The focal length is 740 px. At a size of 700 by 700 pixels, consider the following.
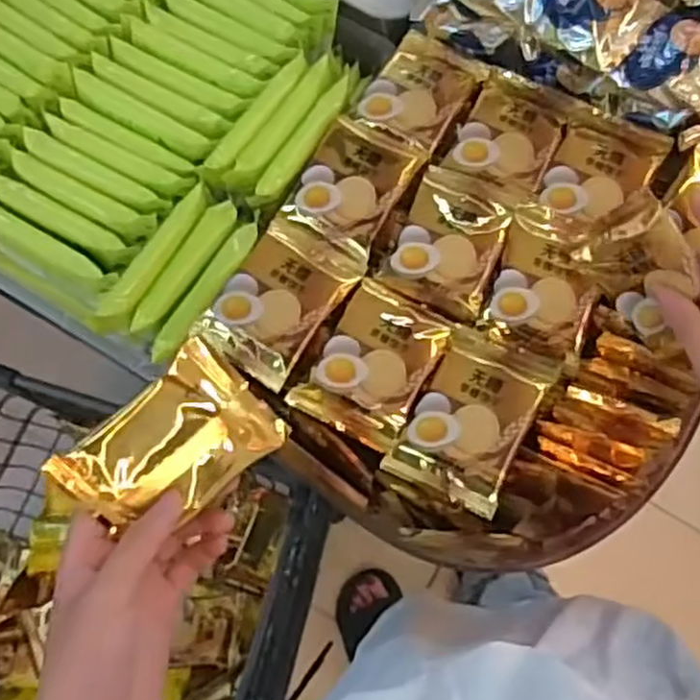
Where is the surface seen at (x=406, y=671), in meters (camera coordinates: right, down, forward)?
(0.031, 0.165, 0.399)

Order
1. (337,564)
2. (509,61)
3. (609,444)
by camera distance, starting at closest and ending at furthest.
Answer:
1. (609,444)
2. (509,61)
3. (337,564)

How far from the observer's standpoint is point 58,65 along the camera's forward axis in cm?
51.9

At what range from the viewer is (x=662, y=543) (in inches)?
46.96

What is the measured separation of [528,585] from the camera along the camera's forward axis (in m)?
1.195

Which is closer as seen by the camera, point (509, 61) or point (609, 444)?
point (609, 444)

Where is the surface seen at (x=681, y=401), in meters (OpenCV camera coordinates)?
(0.206, 0.033, 0.443)

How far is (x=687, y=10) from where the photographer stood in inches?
16.29

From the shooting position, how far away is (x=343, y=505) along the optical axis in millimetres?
439

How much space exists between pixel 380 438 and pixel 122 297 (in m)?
0.183

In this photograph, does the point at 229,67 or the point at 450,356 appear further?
the point at 229,67

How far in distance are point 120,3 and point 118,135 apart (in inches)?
4.11

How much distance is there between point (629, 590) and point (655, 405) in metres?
0.858

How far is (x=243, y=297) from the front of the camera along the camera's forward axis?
0.468 metres

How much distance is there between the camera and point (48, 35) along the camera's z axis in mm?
535

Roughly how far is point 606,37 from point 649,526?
3.236 feet

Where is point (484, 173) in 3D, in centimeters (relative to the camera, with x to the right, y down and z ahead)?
(8.9, -11.7, 47.5)

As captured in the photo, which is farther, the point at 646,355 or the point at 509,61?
the point at 509,61

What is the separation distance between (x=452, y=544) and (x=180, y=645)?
0.466 metres

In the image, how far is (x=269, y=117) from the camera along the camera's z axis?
50.2 centimetres

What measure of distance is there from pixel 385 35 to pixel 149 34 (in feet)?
0.557

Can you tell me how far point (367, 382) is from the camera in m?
0.450

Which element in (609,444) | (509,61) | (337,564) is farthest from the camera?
(337,564)
